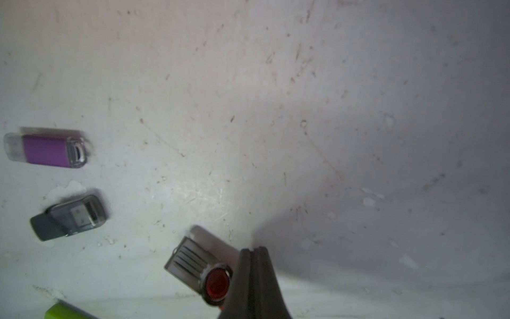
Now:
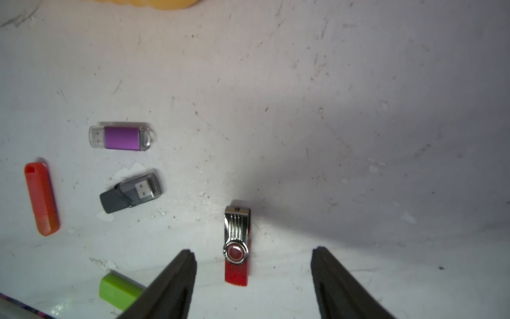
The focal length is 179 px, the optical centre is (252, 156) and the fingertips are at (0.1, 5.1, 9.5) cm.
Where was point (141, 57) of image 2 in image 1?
[62, 40]
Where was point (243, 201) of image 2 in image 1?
[206, 233]
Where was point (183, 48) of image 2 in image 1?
[117, 30]
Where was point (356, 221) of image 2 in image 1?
[344, 262]
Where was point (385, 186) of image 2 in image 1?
[382, 223]
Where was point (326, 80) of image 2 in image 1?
[312, 82]
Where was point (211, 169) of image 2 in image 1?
[165, 193]
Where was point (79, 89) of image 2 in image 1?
out of view
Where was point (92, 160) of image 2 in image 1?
[19, 175]
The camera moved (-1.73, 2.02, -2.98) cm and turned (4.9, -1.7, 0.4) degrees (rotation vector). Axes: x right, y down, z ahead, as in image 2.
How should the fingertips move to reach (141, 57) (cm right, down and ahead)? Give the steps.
In image 1: (62, 40)
Lens distortion: small
Corrected for the turn = (62, 40) rotated by (-4.9, 1.7, -0.4) degrees = (81, 65)
Disparity in x = 81 − 141 = -60 px
Pixels from centre = 81 − 252 = -171 px
Depth = (focal length × move right − pixels from centre × move ahead) ÷ disparity = (179 × (-1.73) − (-171) × (-2.98)) ÷ (-60) = (-309.67 − 509.58) ÷ (-60) = -819.25 ÷ (-60) = 13.7 cm
Right of the camera ≈ -8.5 cm
Down from the camera ≈ -7.1 cm
From the fingertips = (right, down, depth) − fingertips = (-8.5, -7.1, 13.7) − (0.1, 5.1, 9.5) = (-8.6, -12.2, 4.2) cm
Would closing now pinch that exact spot? no
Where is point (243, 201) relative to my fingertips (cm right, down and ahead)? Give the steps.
In image 1: (206, 233)
Lens distortion: small
Corrected for the turn = (206, 233) rotated by (-4.9, 1.7, -0.4) degrees = (210, 252)
Disparity in y = 252 − 201 = 51 px
Pixels from centre = 252 − 156 = 96 px
Depth = (focal length × move down − pixels from centre × move ahead) ÷ disparity = (179 × 2.02 − 96 × (-2.98)) ÷ 51 = (361.58 − (-286.08)) ÷ 51 = 647.66 ÷ 51 = 12.7 cm
Right of the camera ≈ -0.6 cm
Down from the camera ≈ 3.0 cm
From the fingertips = (right, down, depth) − fingertips = (-0.6, 3.0, 12.7) − (0.1, 5.1, 9.5) = (-0.7, -2.1, 3.2) cm
Would closing now pinch that exact spot? no
